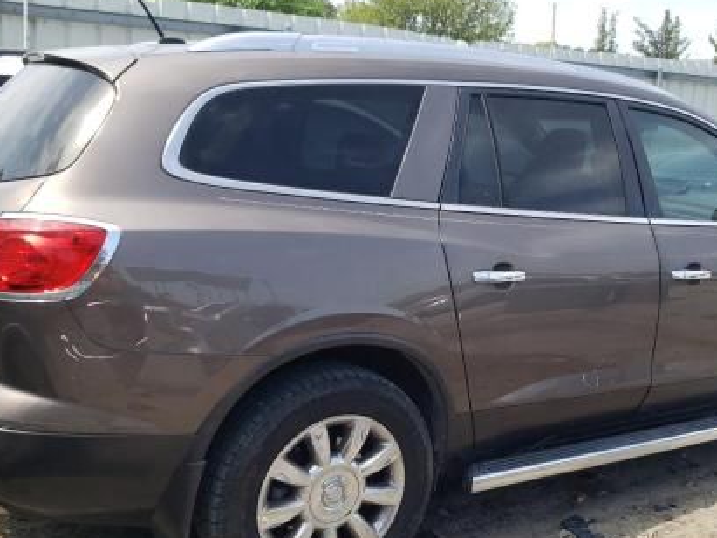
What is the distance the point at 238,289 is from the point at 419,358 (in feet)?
2.35

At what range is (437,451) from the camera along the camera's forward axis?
3.27 m

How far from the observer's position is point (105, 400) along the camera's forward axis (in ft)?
8.53

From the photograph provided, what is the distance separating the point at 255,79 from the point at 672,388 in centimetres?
223

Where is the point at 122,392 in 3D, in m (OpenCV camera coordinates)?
(-0.67, 0.36, 2.60)

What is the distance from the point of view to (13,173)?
286 cm

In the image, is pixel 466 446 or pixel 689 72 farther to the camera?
pixel 689 72

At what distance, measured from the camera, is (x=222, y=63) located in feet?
9.73

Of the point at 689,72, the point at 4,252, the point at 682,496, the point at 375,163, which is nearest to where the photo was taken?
the point at 4,252

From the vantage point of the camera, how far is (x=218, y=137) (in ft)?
9.42

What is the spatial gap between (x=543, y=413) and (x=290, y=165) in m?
1.40

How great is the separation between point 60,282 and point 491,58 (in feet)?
6.34

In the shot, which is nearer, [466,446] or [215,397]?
[215,397]

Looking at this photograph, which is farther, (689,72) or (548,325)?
(689,72)

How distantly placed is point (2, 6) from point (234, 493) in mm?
7676

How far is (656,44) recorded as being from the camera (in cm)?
5979

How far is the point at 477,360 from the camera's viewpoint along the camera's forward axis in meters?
3.18

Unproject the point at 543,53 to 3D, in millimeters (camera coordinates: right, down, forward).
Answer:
(2939, -3417, 14039)

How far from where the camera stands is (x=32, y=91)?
125 inches

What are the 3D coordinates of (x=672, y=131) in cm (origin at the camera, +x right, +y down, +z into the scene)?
(142, -62, 394)

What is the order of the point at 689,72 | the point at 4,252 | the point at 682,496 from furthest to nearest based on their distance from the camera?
the point at 689,72, the point at 682,496, the point at 4,252

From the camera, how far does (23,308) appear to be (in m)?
2.57

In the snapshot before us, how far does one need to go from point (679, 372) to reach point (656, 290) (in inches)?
17.3
